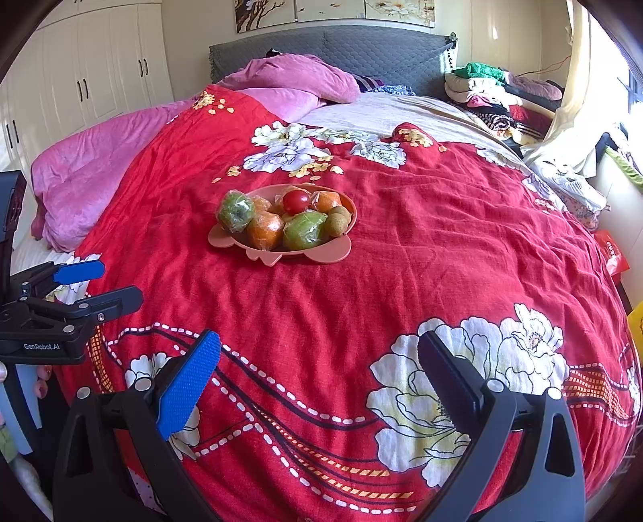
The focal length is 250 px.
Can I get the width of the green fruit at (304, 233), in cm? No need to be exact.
Roughly 4 centimetres

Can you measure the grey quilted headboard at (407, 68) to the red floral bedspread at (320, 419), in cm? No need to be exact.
Roughly 215 centimetres

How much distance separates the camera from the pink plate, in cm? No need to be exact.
Roughly 23 centimetres

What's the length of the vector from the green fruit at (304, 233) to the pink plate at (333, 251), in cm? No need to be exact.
Roughly 3 centimetres

